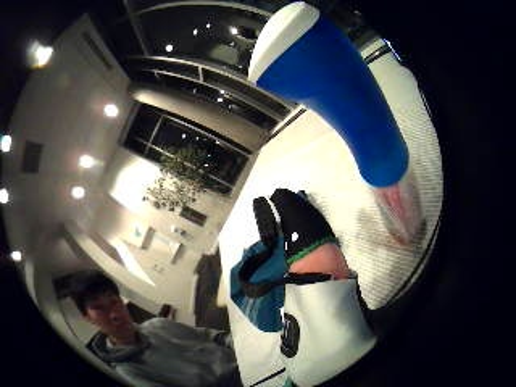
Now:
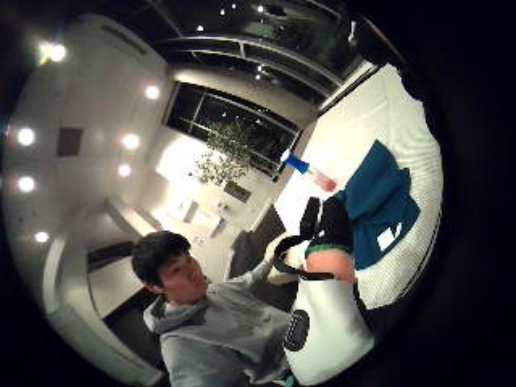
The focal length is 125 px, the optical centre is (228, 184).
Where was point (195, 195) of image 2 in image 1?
[151, 221]
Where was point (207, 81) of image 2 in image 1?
[165, 103]
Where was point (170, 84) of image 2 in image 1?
[129, 104]
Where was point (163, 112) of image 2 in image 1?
[120, 132]
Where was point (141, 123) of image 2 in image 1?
[97, 142]
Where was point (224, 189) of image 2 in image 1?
[180, 214]
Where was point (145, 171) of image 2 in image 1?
[100, 195]
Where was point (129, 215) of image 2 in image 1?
[85, 242]
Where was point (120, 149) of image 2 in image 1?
[76, 169]
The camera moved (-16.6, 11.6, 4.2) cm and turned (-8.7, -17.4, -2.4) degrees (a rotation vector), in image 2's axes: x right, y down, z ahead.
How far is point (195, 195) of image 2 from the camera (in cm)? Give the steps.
Match in image 1: (151, 221)
Lens distortion: too large to triangulate
Estimated depth ≈ 347.6 cm
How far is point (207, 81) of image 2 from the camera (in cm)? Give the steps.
Match in image 1: (165, 103)
Lens distortion: too large to triangulate
Estimated depth ≈ 224.3 cm
